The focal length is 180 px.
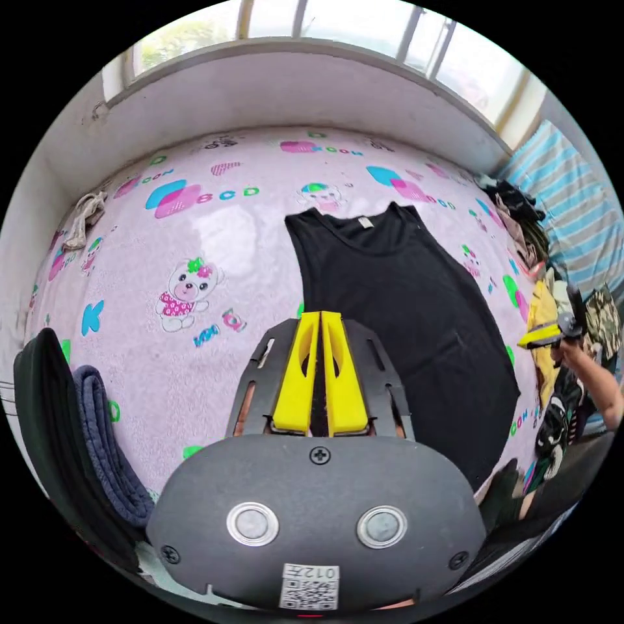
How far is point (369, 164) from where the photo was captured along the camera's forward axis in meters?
0.460

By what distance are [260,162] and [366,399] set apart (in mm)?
597

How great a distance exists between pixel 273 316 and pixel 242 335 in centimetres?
5.2

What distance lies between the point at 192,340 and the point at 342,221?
34.3cm

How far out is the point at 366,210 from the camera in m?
0.366

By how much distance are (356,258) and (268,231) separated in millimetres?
169

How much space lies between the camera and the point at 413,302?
0.295 meters

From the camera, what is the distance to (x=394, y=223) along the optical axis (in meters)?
0.357

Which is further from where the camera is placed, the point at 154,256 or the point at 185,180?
the point at 185,180

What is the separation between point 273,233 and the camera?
312mm

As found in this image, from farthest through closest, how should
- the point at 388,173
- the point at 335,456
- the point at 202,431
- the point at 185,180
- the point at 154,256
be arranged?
the point at 388,173, the point at 185,180, the point at 154,256, the point at 202,431, the point at 335,456

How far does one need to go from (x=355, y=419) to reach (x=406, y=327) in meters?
0.258

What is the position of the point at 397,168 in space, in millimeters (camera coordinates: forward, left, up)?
(482, -301, 523)

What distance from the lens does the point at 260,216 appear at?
32.5 centimetres

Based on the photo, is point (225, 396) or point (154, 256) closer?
point (225, 396)

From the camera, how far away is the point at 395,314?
28.4 centimetres

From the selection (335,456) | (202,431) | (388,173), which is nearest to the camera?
(335,456)

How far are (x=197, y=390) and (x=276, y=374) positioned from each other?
0.211 metres

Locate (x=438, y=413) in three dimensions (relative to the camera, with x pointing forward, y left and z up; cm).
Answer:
(23.3, -20.8, -16.1)

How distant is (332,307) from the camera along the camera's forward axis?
27.5cm

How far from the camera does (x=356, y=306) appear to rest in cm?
28.0

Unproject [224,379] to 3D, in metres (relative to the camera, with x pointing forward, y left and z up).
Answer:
(0.222, 0.120, -0.087)

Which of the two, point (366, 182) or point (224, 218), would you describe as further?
point (366, 182)
